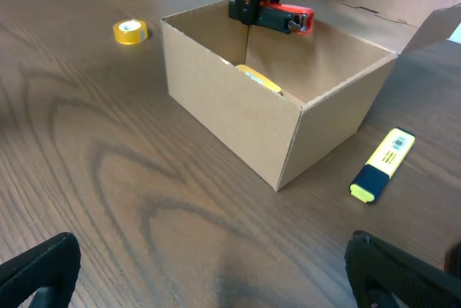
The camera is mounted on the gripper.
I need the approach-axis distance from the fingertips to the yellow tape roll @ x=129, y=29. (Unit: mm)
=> about 421 millimetres
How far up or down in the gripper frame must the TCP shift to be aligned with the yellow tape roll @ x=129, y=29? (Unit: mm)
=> up 67 millimetres
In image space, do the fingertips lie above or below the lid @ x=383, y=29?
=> below
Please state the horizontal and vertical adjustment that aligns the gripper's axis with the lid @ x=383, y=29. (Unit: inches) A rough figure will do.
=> right 7 inches and up 3 inches
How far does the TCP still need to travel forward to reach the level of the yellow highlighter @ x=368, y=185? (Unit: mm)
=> about 147 millimetres
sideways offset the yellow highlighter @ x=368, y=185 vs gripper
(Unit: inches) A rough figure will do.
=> right 6 inches
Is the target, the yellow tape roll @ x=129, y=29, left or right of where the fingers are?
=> left
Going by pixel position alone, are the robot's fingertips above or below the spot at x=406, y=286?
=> above
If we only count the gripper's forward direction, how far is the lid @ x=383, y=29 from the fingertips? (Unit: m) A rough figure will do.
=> about 0.24 metres
